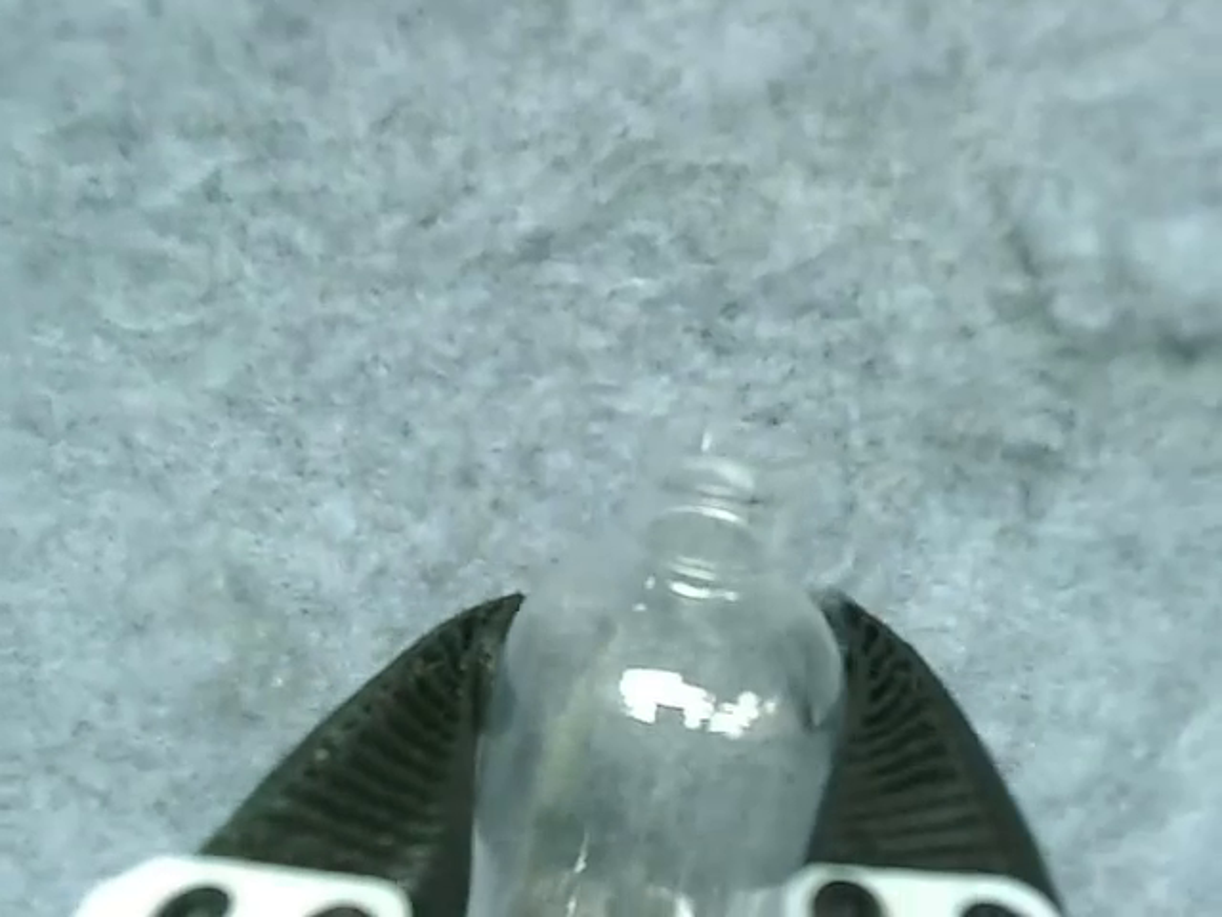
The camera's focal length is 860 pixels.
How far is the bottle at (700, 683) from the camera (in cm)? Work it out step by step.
Actual size ≈ 4.1 cm
Edge pixels: (497, 670), (842, 693)
Size in pixels = √((842 − 497)² + (693 − 670)²) = 346 px
Distance = focal length × actual size / size in pixels = 860 × 4.1 / 346 = 10.2 cm
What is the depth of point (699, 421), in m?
0.112
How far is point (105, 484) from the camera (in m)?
0.126
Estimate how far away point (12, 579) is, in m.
0.132
